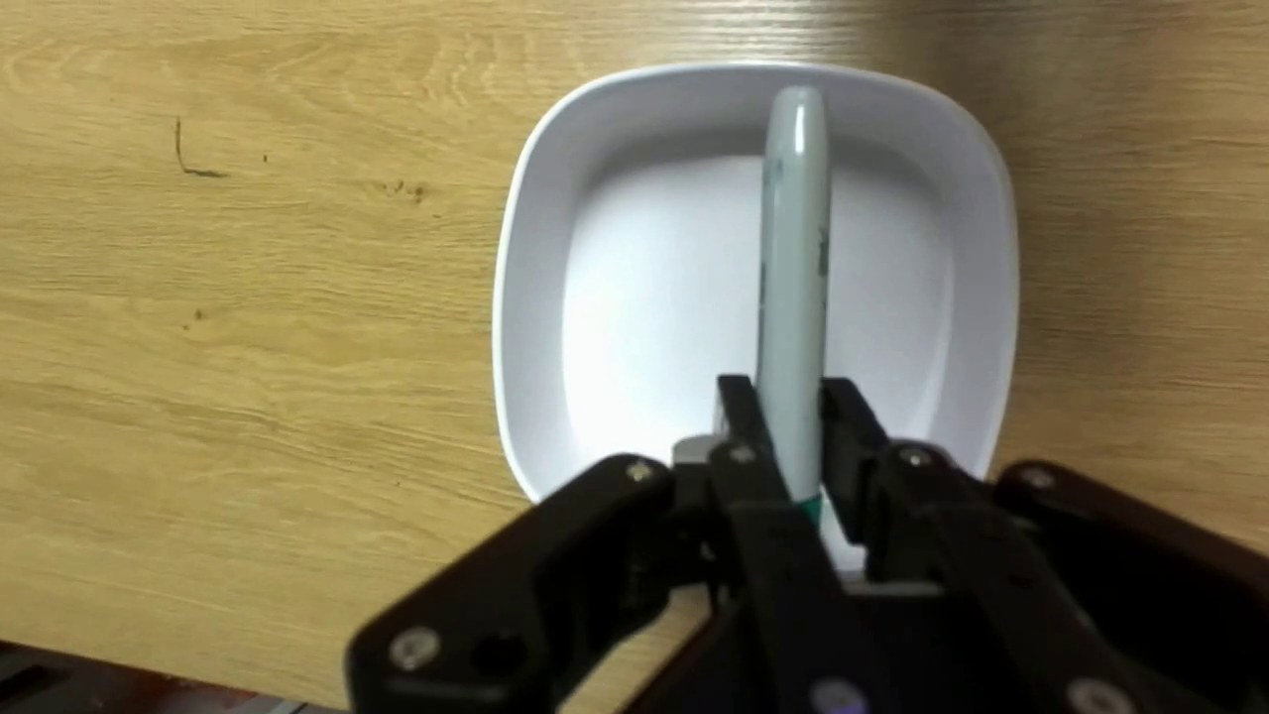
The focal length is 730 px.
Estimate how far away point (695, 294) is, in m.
0.32
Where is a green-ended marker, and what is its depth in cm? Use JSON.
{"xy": [795, 167], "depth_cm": 15.5}
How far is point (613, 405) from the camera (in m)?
0.33
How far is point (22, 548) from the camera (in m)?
0.42
